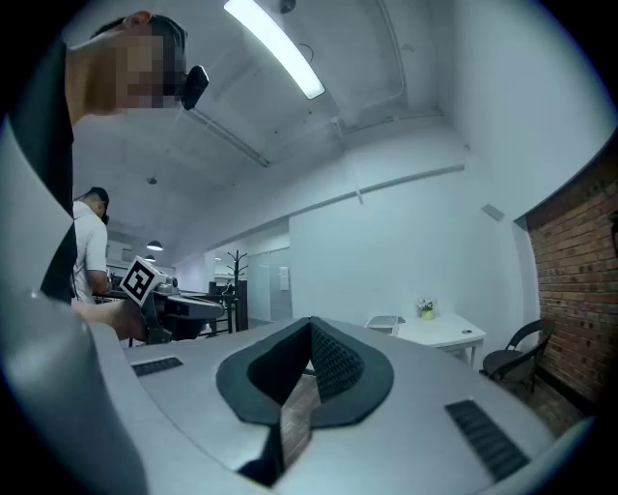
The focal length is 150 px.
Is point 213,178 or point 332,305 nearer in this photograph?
point 332,305

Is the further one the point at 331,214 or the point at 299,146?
the point at 299,146

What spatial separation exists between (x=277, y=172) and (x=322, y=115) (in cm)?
118.5

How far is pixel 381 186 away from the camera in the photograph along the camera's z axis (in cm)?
146.2

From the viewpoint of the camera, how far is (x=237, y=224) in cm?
272.1

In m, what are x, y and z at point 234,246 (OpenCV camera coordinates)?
(-2.964, -0.008, 5.330)

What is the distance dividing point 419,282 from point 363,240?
0.689 meters

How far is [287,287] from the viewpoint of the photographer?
4122 mm

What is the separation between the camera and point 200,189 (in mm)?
3192

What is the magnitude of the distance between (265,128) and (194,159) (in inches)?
66.69

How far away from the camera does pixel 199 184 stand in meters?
3.013

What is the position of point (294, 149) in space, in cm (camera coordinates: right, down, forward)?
(-27.6, -169.7, 226.7)

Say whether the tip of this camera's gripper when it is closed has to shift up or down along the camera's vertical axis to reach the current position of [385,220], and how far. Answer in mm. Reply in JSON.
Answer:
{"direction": "up", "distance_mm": 316}

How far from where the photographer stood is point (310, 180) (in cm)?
196.0

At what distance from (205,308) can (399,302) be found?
147.2 centimetres

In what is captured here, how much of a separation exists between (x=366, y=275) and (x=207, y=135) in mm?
3303

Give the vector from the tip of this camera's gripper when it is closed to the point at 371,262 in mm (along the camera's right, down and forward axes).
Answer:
(628, 111, 1293)

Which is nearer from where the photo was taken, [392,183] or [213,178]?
[392,183]

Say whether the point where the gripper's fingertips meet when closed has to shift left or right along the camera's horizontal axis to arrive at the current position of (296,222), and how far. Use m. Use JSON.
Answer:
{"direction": "left", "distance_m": 0.171}

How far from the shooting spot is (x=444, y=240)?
1.068m

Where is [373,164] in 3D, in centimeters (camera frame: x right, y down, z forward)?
(75.4, -96.8, 151.9)

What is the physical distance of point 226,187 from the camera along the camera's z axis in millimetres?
3352

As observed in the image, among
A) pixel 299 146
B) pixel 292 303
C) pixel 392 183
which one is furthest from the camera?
pixel 299 146

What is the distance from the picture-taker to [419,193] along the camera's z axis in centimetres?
125.1

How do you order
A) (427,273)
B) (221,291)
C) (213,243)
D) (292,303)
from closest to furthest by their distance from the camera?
(427,273)
(292,303)
(221,291)
(213,243)

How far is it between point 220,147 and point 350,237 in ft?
9.385

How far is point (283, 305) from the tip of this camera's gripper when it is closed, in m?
4.375
